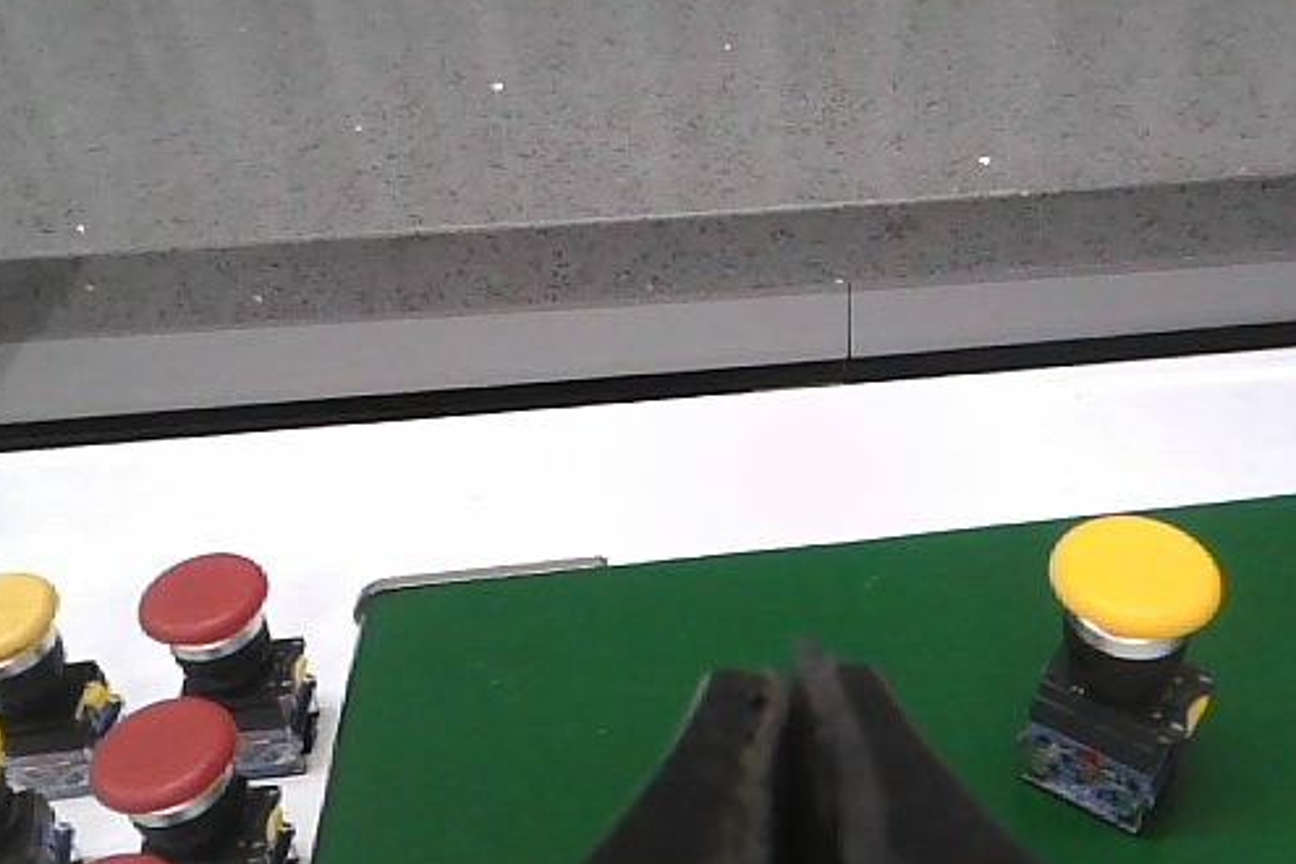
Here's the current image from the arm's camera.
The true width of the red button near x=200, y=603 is 3.6 centimetres.
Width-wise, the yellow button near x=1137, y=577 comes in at 3.8 centimetres.
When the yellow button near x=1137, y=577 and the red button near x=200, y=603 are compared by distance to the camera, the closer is the yellow button.
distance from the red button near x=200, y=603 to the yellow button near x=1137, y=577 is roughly 28.0 centimetres
